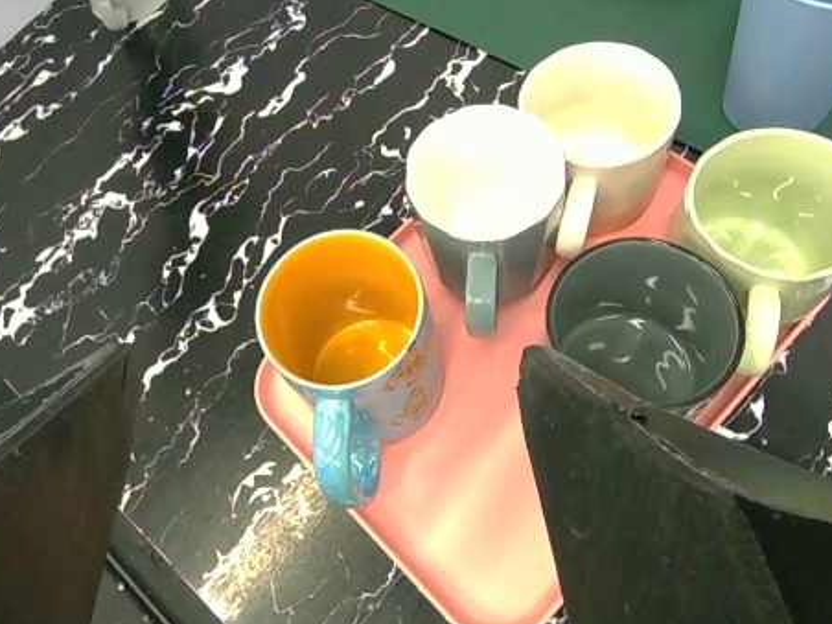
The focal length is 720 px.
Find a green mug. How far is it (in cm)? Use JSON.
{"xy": [783, 207], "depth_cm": 39.7}
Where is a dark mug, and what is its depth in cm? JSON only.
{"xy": [641, 308], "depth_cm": 40.2}
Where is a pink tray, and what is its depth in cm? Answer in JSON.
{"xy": [457, 518], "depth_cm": 40.2}
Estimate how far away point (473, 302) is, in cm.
35.3
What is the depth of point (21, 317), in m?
0.534
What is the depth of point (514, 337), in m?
0.441
